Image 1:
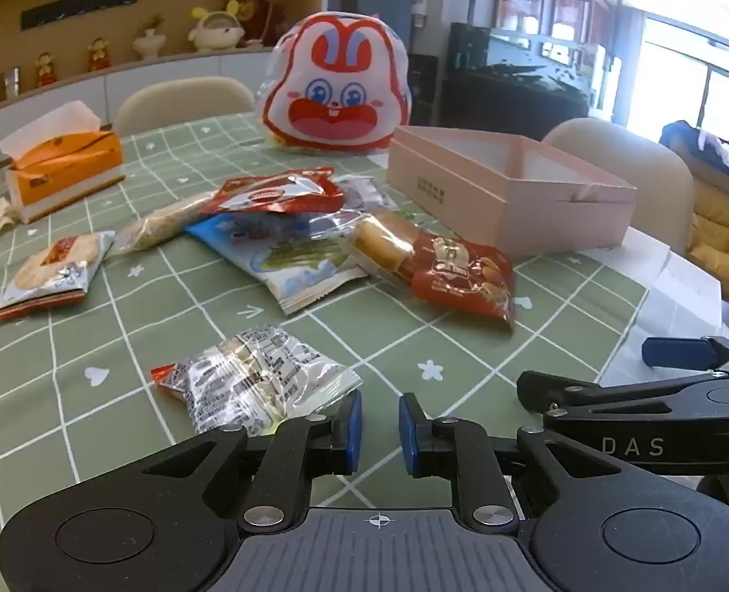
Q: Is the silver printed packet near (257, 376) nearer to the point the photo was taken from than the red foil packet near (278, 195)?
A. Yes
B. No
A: A. Yes
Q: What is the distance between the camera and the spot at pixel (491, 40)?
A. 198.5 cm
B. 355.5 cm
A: A. 198.5 cm
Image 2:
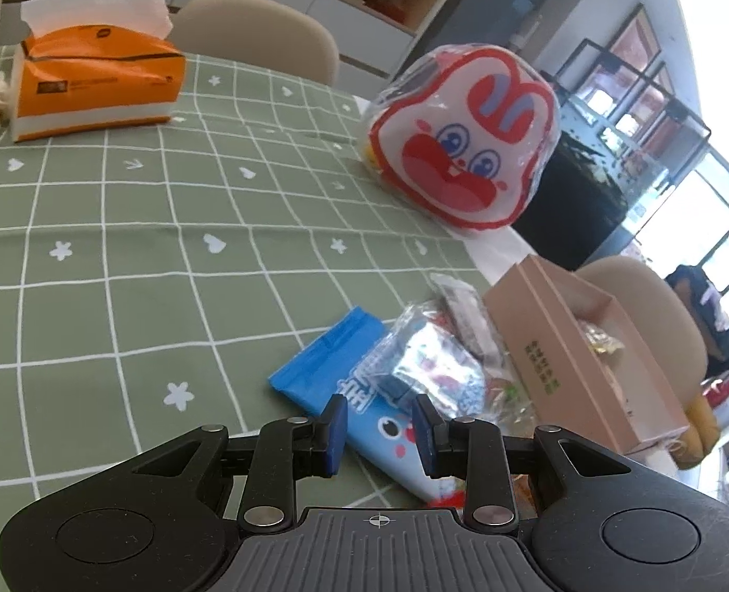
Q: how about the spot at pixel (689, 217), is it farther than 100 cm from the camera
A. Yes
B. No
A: A. Yes
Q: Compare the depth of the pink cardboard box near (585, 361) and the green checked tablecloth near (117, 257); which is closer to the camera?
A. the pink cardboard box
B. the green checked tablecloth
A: B. the green checked tablecloth
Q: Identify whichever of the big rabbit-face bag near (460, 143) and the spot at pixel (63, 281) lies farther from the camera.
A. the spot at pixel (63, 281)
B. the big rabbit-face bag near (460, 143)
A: B. the big rabbit-face bag near (460, 143)
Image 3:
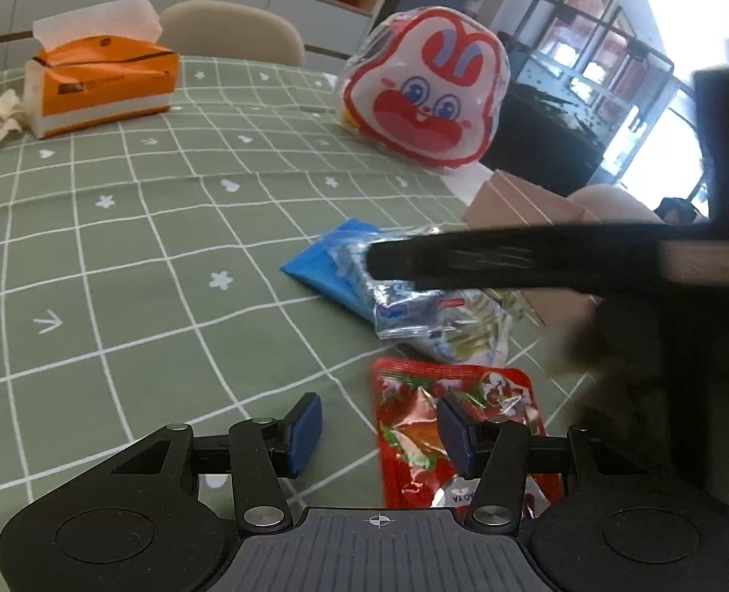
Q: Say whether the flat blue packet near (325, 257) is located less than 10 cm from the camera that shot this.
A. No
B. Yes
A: A. No
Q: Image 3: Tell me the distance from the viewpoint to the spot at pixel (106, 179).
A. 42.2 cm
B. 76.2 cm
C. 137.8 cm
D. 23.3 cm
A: D. 23.3 cm
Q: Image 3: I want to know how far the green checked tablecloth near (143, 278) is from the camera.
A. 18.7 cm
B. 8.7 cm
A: A. 18.7 cm
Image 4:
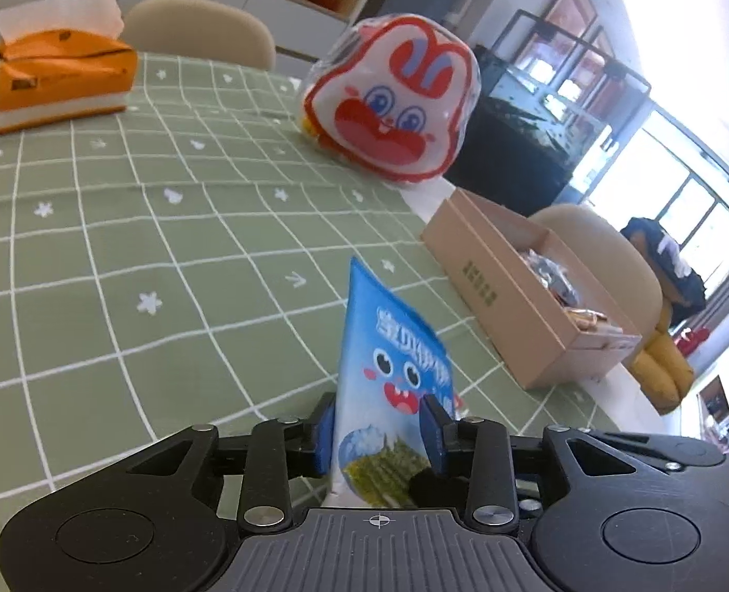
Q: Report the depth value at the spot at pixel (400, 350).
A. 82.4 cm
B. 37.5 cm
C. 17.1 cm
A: C. 17.1 cm
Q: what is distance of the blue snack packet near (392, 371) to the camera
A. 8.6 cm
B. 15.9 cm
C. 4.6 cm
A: B. 15.9 cm
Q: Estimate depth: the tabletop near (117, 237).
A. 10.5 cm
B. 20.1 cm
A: B. 20.1 cm
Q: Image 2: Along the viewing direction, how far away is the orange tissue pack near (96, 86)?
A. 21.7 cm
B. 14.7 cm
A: A. 21.7 cm
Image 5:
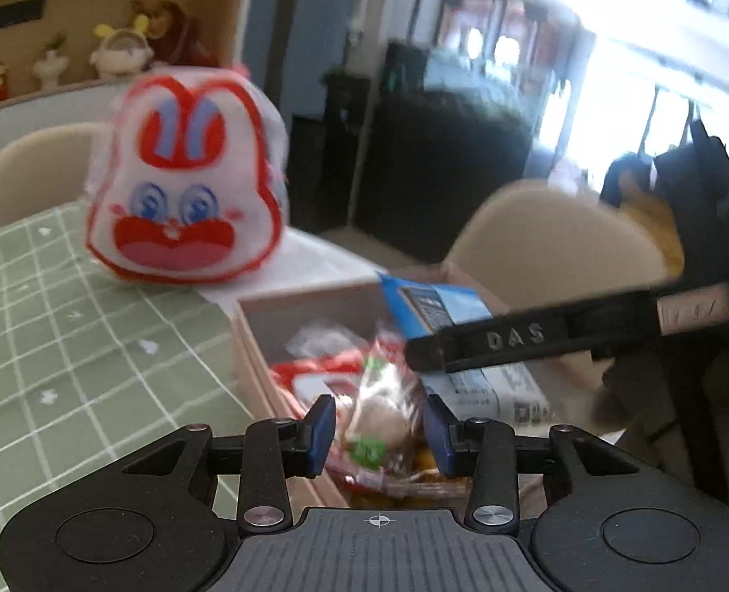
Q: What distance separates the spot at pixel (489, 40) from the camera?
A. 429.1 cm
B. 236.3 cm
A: B. 236.3 cm
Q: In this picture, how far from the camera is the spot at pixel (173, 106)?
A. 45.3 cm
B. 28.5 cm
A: B. 28.5 cm
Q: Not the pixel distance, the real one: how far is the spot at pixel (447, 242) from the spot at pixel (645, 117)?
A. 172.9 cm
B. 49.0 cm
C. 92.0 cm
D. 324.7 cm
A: D. 324.7 cm
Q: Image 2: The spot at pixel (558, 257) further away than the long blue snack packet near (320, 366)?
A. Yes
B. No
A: A. Yes
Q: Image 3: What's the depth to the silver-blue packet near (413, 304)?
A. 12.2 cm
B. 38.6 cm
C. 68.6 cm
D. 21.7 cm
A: D. 21.7 cm
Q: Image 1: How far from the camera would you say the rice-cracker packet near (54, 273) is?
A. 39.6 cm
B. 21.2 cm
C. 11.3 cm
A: B. 21.2 cm
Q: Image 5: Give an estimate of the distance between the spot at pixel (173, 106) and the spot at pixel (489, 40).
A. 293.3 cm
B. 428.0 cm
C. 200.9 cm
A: A. 293.3 cm
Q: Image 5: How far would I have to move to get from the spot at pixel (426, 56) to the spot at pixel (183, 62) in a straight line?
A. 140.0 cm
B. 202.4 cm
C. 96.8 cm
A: A. 140.0 cm
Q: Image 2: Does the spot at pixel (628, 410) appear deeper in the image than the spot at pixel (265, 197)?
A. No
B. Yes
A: B. Yes
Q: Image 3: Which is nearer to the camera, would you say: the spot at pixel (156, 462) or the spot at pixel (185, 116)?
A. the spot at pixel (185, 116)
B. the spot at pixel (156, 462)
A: B. the spot at pixel (156, 462)
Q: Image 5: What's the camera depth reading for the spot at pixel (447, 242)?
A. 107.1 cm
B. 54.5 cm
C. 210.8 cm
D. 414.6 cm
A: C. 210.8 cm
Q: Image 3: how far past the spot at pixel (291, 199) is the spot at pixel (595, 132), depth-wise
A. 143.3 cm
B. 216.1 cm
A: A. 143.3 cm
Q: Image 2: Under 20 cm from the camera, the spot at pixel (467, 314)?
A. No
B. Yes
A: A. No
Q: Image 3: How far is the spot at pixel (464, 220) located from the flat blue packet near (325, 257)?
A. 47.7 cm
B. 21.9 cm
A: B. 21.9 cm
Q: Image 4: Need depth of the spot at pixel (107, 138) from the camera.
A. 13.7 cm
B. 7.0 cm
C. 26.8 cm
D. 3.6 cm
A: C. 26.8 cm
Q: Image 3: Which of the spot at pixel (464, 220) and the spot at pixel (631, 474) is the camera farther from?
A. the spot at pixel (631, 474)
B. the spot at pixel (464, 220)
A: B. the spot at pixel (464, 220)
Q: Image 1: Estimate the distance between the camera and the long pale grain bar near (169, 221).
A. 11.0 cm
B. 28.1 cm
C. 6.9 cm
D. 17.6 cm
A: B. 28.1 cm
